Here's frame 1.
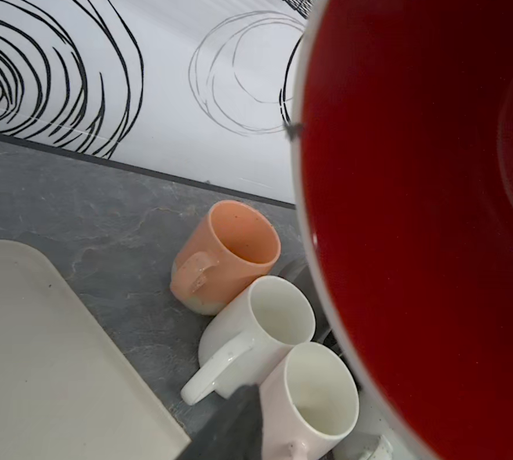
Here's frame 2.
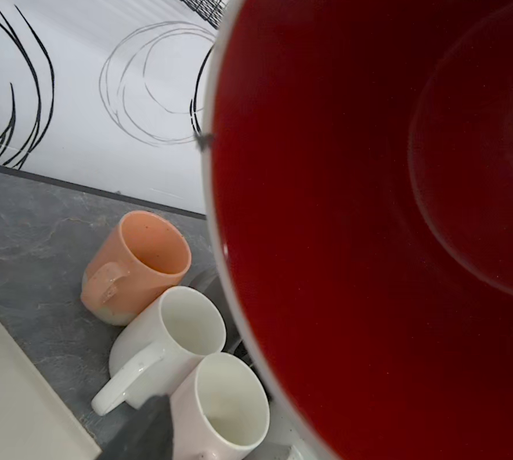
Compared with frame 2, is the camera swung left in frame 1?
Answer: yes
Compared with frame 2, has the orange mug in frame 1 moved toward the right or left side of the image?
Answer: right
